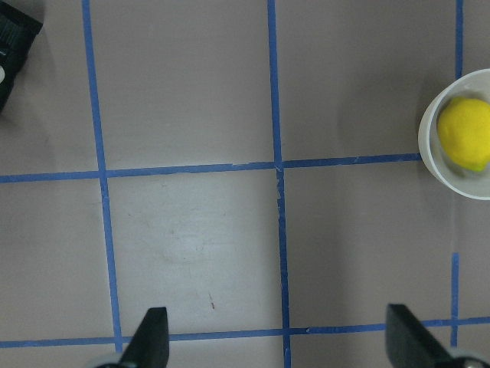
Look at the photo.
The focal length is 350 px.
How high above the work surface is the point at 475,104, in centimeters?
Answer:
around 5.0 cm
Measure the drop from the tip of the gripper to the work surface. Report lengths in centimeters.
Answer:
around 32.8 cm
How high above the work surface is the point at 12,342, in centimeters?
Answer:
around 0.0 cm
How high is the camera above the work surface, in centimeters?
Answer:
around 48.0 cm
